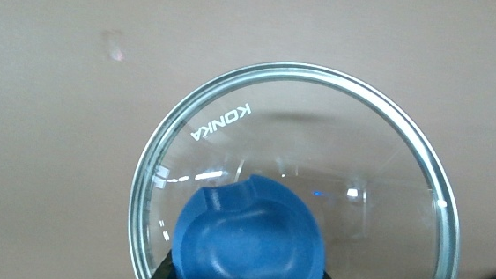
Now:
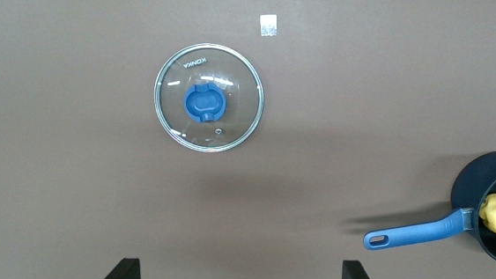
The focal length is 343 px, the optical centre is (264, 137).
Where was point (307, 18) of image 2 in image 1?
[168, 32]
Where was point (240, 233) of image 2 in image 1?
out of view
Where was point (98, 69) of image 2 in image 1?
out of view
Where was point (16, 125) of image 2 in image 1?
out of view
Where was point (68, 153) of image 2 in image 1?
out of view
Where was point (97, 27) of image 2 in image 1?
out of view
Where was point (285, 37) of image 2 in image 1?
[136, 62]
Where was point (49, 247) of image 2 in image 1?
out of view
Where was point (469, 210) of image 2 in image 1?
out of view
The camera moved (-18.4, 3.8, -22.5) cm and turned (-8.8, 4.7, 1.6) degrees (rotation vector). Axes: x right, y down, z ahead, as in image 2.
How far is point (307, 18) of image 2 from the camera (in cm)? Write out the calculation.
Same point in image 1: (168, 32)
Lens distortion: small
Corrected for the turn = (168, 32) rotated by (8.8, -4.7, -1.6) degrees = (126, -30)
Disparity in x = 126 - 307 = -181 px
Pixels from centre = 126 - 264 = -138 px
Depth = (focal length · move right - pixels from centre · move ahead) / disparity = (343 · (-18.4) - (-138) · (-22.5)) / (-181) = (-6311.2 - 3105) / (-181) = -9416.2 / (-181) = 52.0 cm
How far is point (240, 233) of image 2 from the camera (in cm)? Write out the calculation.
Same point in image 1: out of view, so can't triangulate
Depth ≈ 59.2 cm
